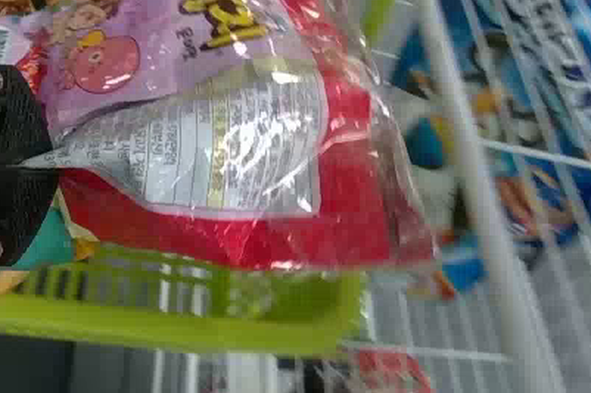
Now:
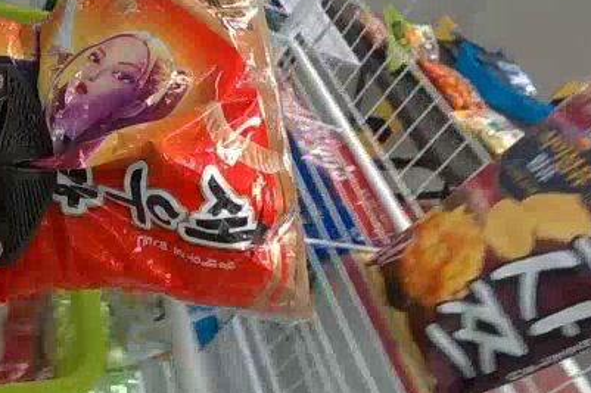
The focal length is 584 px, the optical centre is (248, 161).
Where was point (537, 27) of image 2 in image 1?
out of view
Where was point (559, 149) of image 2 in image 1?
out of view
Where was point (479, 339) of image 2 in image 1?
out of view
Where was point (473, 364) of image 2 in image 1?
out of view
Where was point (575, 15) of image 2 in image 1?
out of view
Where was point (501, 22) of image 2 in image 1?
out of view
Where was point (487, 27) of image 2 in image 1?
out of view
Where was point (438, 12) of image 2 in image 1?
out of view
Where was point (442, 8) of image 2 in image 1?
out of view
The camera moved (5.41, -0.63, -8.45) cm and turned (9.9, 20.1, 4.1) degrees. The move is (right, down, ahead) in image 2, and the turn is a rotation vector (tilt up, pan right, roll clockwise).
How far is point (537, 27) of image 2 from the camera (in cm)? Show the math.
Same point in image 1: out of view, so can't triangulate
Depth by eye ≈ 205.9 cm
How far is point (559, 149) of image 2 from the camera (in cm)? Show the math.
Same point in image 1: out of view, so can't triangulate
Depth by eye ≈ 37.3 cm
